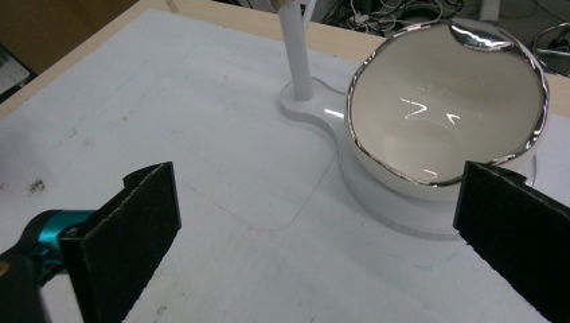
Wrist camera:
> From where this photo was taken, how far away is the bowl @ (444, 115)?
about 0.257 m
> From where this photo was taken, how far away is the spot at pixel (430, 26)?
about 0.217 m
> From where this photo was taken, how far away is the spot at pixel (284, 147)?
about 0.317 m
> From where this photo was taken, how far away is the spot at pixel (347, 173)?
about 0.271 m
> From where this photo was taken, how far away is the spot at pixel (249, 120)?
about 0.347 m
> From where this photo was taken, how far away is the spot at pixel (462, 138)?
about 0.246 m
